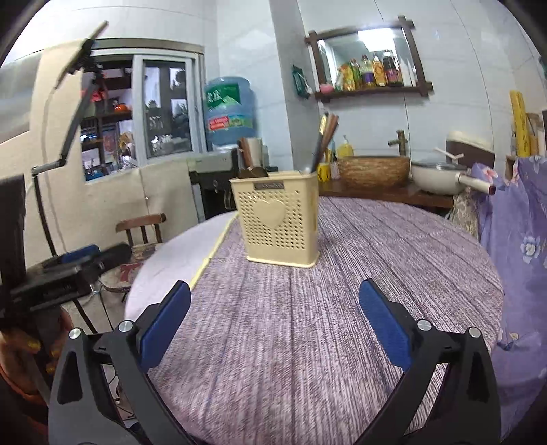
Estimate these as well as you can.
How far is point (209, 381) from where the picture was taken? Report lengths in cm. 15.5
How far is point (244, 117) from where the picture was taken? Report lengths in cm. 100.5
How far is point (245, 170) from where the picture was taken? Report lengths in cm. 37.7
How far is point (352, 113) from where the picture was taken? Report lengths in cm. 114.7
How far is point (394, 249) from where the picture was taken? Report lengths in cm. 35.7
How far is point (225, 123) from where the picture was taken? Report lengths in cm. 97.3
